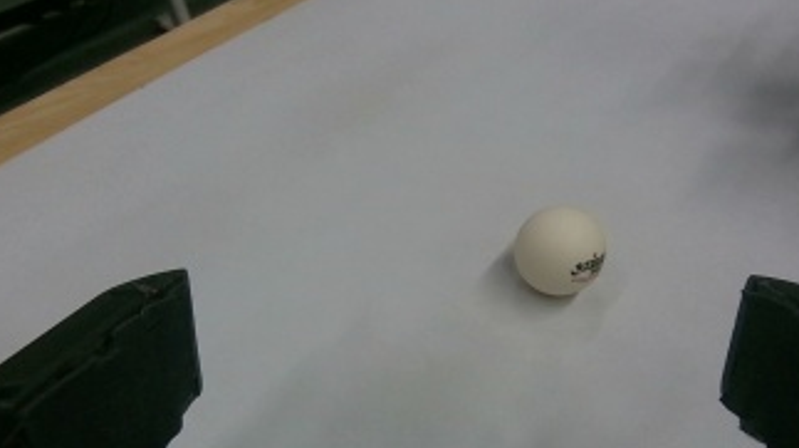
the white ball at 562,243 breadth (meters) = 0.038
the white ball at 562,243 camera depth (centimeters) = 22.4
